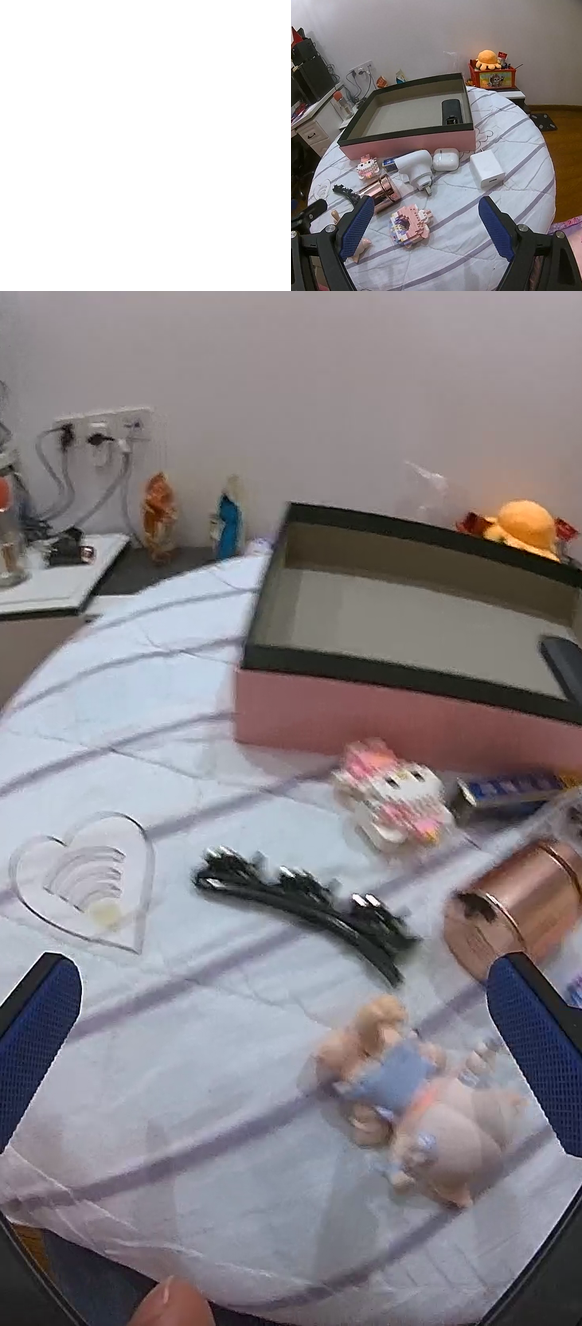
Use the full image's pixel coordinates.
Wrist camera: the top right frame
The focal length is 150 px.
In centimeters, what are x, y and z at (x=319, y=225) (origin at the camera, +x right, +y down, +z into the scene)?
(-23.5, 15.7, 19.9)

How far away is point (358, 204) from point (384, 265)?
0.13m

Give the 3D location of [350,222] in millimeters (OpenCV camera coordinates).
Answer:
(-51, 45, 70)

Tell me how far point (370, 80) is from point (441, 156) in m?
1.25

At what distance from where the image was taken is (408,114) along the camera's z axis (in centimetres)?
38.0

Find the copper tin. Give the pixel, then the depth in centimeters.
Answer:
(383,193), 19.5 centimeters

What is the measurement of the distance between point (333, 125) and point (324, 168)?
0.91 meters

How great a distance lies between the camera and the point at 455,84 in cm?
40.0

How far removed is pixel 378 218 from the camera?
202 millimetres

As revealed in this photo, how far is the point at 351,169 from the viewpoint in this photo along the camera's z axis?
0.29 meters

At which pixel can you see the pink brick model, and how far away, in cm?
(409, 227), 16.7 cm

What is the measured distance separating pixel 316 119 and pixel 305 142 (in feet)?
3.30

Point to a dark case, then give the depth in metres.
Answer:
(451, 111), 0.324 metres

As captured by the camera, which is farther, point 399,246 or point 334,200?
point 334,200

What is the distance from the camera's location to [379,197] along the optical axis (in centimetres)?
19.4

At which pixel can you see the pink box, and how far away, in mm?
[409, 143], 261 mm

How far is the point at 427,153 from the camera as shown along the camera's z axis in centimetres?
22.8

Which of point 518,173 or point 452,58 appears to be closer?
point 518,173

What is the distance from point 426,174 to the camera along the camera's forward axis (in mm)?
215

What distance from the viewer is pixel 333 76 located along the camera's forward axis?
1.07 metres

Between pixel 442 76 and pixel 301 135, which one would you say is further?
pixel 301 135
